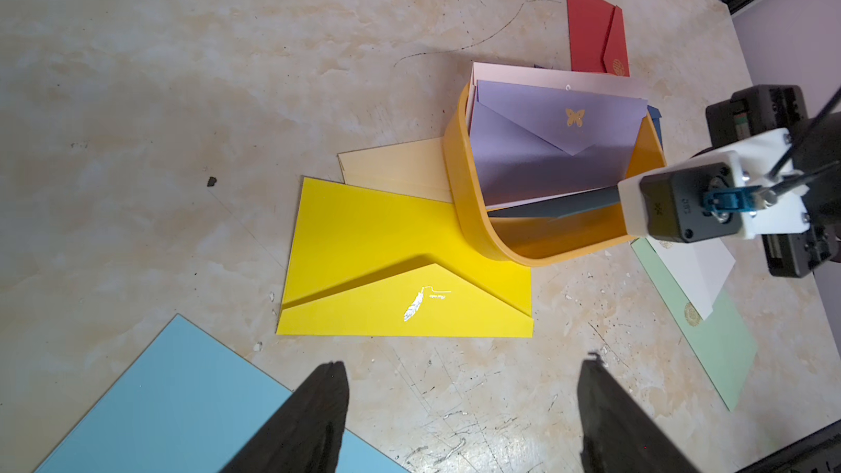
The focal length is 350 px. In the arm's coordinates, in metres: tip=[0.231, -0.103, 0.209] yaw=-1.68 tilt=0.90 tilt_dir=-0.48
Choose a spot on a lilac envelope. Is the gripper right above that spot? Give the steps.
Lilac envelope: pixel (543, 156)
Spot straight below the gripper: (347, 343)
Error right in the image ≈ 0.160 m
Error up in the image ≈ 0.153 m
Image right, in the arm's axes = (cos(yaw), sin(yaw)) = (cos(-1.68), sin(-1.68)) = (-0.109, -0.994)
Image up, in the arm's axes = (-sin(yaw), cos(yaw)) = (0.994, -0.109)
Move = error right · image right + error up · image up = 0.160 · (-0.109, -0.994) + 0.153 · (0.994, -0.109) = (0.135, -0.176) m
Goal = tip + move = (0.231, -0.103) + (0.135, -0.176) = (0.366, -0.279) m
Distance to move = √(0.135² + (-0.176)²) = 0.222 m
Lined up (within 0.02 m)? 0.222 ≥ 0.02, so no
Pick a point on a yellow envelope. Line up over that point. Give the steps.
Yellow envelope: pixel (386, 272)
Spot straight below the gripper: (347, 343)
Error right in the image ≈ 0.026 m
Error up in the image ≈ 0.050 m
Image right, in the arm's axes = (cos(yaw), sin(yaw)) = (cos(-1.68), sin(-1.68)) = (-0.109, -0.994)
Image up, in the arm's axes = (-sin(yaw), cos(yaw)) = (0.994, -0.109)
Move = error right · image right + error up · image up = 0.026 · (-0.109, -0.994) + 0.050 · (0.994, -0.109) = (0.047, -0.031) m
Goal = tip + move = (0.231, -0.103) + (0.047, -0.031) = (0.278, -0.134) m
Distance to move = √(0.047² + (-0.031)²) = 0.056 m
Lined up to begin with (within 0.02 m)? 0.056 ≥ 0.02, so no
